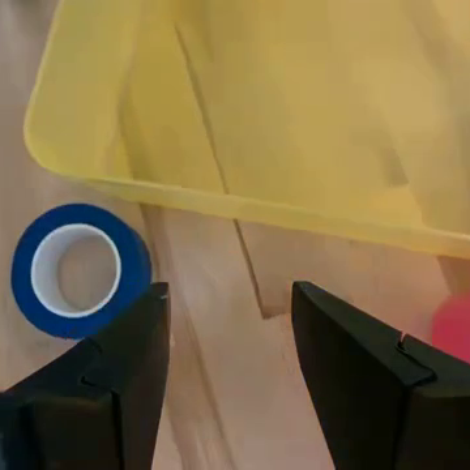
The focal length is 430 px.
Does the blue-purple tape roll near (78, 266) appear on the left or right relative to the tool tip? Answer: left
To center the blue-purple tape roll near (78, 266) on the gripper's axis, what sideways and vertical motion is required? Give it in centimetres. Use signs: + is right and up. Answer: (-7.3, -3.7)
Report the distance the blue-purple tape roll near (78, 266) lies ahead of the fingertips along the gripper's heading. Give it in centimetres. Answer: 10.0
